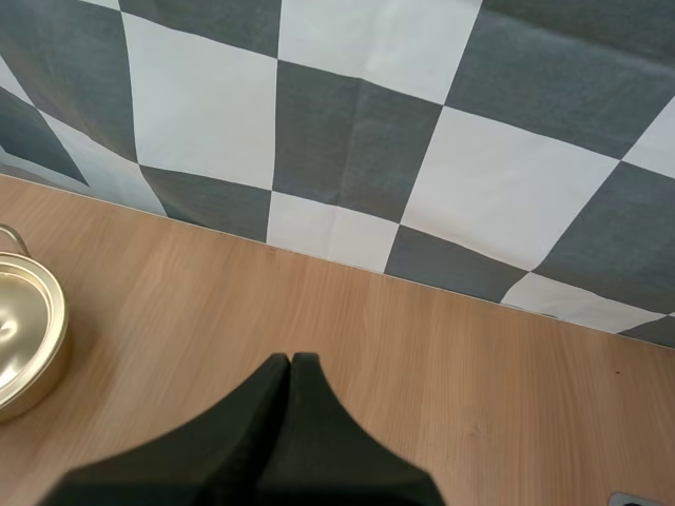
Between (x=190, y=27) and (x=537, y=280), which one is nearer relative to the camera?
(x=190, y=27)

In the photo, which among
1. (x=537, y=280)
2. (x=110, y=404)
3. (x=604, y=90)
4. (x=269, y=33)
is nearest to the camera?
(x=604, y=90)

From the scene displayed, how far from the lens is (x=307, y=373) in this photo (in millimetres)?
102

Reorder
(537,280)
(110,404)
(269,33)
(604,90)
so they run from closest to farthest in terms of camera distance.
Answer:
(604,90) → (269,33) → (110,404) → (537,280)

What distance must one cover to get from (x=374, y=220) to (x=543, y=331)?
0.260 meters

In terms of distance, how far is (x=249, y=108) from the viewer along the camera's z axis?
1.359 ft

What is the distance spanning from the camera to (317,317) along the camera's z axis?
488mm

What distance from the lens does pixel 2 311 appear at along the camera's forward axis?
36.8cm

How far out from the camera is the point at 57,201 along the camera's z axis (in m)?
0.525

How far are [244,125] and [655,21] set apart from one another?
35.1cm

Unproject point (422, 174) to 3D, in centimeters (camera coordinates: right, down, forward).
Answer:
(8.4, -8.5, 41.9)

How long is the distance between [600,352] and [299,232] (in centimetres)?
40.9

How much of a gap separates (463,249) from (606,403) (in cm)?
24.9

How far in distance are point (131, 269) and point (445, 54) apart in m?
0.413

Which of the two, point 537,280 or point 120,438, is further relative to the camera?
point 537,280

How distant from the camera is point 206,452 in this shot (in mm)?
59

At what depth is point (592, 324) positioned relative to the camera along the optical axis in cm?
51.9

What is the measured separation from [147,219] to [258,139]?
0.202 meters

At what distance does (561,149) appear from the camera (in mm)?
354

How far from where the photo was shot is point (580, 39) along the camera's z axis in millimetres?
294

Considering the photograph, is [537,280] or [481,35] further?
[537,280]

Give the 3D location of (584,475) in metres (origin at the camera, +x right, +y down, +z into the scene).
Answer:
(0.260, 0.232, 0.429)

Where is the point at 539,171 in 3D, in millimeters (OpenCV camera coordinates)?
(184, -80, 376)
